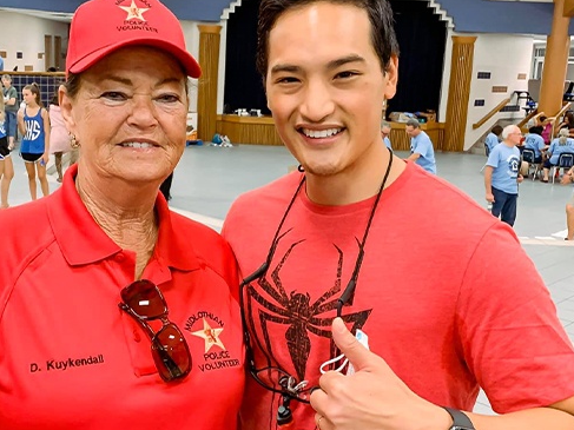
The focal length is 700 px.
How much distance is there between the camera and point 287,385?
4.51 feet

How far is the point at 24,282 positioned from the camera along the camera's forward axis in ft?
4.02

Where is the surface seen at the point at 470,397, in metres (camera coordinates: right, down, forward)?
(0.36, 0.36, 1.40)

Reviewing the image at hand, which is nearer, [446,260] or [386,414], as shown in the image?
[386,414]

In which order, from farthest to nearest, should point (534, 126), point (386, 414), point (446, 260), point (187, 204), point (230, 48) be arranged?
point (230, 48) > point (534, 126) > point (187, 204) > point (446, 260) > point (386, 414)

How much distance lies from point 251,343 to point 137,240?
0.32 m

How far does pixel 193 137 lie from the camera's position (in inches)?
694

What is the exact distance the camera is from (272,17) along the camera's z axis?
1.41 meters

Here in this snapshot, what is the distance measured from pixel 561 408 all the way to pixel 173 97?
872 mm

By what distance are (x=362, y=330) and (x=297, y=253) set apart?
213 mm

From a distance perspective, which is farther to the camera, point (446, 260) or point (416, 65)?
point (416, 65)

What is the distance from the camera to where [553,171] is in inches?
572

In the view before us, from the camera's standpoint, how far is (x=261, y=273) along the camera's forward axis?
57.0 inches

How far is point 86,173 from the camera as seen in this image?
1399 millimetres

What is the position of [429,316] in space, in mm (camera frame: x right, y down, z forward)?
(254, 182, 1288)

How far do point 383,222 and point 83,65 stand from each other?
631mm

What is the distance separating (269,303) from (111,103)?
50 centimetres

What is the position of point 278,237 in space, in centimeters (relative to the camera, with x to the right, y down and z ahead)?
(-2, 5, 148)

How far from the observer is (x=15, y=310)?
1201 millimetres

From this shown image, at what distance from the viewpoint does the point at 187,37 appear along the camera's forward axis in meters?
18.0

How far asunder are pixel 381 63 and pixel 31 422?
3.04 feet

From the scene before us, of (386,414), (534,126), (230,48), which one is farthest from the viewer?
(230,48)

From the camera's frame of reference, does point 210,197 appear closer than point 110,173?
No
